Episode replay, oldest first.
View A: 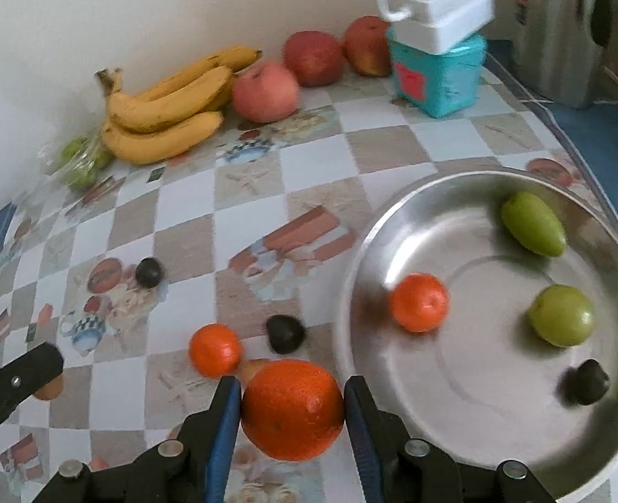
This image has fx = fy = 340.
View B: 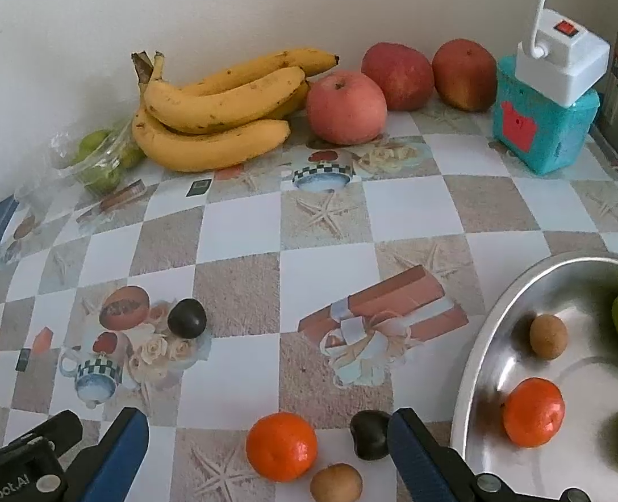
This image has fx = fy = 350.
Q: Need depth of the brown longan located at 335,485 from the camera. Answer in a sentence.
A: The scene depth at the brown longan located at 335,485 is 13.7 cm.
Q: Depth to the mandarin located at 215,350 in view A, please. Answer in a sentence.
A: Measured from the camera, the mandarin located at 215,350 in view A is 20.2 cm away.
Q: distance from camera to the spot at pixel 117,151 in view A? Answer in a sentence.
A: The z-distance from the camera to the spot at pixel 117,151 in view A is 36.3 cm.
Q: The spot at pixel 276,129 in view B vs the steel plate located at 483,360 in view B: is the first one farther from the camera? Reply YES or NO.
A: YES
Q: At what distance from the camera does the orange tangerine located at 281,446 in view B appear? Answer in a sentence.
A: From the lens, the orange tangerine located at 281,446 in view B is about 14.6 cm away.
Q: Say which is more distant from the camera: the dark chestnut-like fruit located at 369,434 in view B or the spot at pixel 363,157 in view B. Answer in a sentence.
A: Of the dark chestnut-like fruit located at 369,434 in view B and the spot at pixel 363,157 in view B, the one sitting further away is the spot at pixel 363,157 in view B.
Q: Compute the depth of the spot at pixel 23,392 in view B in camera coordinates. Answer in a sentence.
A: The spot at pixel 23,392 in view B is at a depth of 22.0 cm.
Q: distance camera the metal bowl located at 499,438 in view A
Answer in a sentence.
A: The metal bowl located at 499,438 in view A lies at roughly 16.0 cm from the camera.
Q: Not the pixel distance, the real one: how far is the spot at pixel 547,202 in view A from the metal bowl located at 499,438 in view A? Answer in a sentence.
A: The distance separating the spot at pixel 547,202 in view A and the metal bowl located at 499,438 in view A is roughly 17.5 cm.
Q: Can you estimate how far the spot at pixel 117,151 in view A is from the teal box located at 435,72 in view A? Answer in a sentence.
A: The estimated distance from the spot at pixel 117,151 in view A to the teal box located at 435,72 in view A is 37.0 cm.
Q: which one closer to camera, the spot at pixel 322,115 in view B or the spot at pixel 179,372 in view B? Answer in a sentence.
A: Weighing the spot at pixel 322,115 in view B against the spot at pixel 179,372 in view B for camera distance, the nearer is the spot at pixel 179,372 in view B.
